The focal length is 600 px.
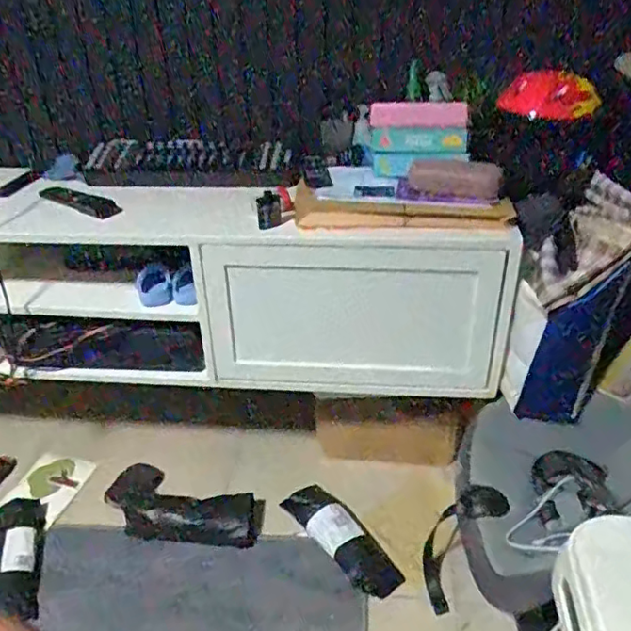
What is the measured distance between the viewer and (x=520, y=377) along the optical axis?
1141mm

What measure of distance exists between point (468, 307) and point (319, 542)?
1.894ft

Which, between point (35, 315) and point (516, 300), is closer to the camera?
point (516, 300)

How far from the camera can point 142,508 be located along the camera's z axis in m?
1.321

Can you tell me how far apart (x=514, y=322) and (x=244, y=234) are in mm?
526

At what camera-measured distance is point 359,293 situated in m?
1.133

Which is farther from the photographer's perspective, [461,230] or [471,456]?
[471,456]

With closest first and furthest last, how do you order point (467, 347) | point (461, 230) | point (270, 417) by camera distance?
point (461, 230)
point (467, 347)
point (270, 417)

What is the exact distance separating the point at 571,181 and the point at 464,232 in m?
0.243

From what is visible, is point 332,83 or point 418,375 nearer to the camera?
point 332,83

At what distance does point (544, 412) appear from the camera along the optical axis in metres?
1.176

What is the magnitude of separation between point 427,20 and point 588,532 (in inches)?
36.71

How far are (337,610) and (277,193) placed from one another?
823 millimetres

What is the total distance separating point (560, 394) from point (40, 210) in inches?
40.63

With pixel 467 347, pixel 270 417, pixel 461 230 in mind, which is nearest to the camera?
pixel 461 230

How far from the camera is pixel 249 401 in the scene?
1.558m

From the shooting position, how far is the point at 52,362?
1272mm

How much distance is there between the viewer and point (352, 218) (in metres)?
1.100

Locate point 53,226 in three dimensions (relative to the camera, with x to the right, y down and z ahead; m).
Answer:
(-0.478, -0.162, 1.087)

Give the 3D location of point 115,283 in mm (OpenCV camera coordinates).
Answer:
(-422, -67, 1257)

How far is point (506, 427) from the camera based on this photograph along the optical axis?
1198 mm

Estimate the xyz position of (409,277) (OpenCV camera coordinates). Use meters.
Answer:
(0.173, -0.070, 1.102)

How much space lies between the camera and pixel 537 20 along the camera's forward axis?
104.1 cm
